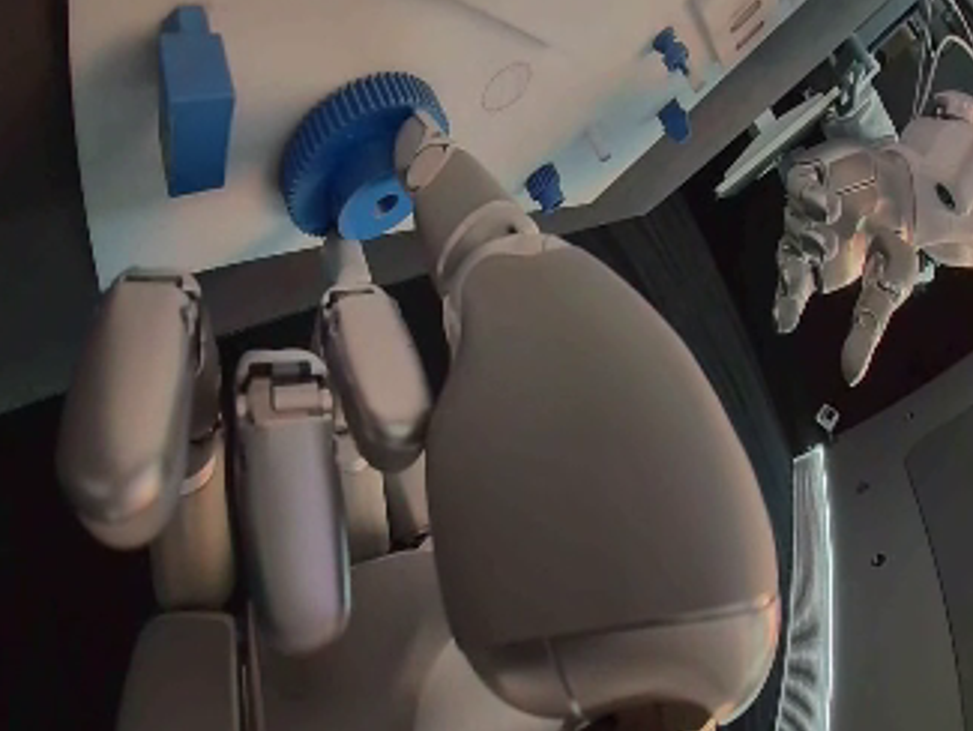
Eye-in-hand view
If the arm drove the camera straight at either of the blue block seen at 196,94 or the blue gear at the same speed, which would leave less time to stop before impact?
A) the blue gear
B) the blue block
B)

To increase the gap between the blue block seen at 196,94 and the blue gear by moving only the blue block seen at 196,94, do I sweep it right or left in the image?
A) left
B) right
A)

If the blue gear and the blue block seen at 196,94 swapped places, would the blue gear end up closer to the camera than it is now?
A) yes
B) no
A)

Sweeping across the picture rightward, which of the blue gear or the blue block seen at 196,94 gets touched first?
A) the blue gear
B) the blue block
B)

